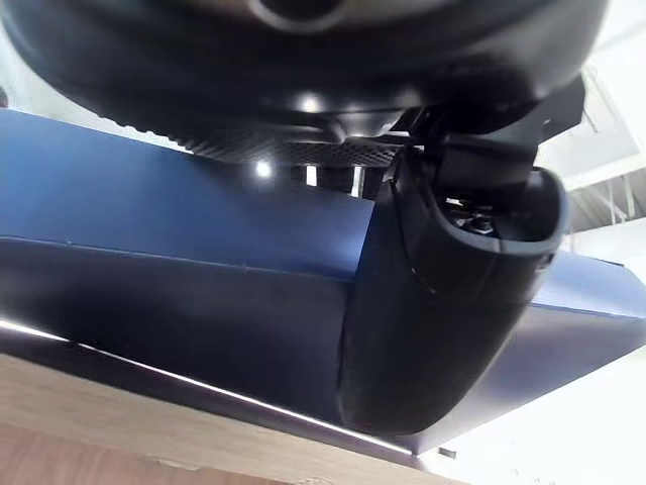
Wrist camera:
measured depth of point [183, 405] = 10.3 cm.
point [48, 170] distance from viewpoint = 8.5 cm.
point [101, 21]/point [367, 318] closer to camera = Point [101, 21].
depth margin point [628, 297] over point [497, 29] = 9.2 cm.
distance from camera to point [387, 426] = 7.3 cm.
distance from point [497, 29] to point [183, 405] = 12.5 cm.
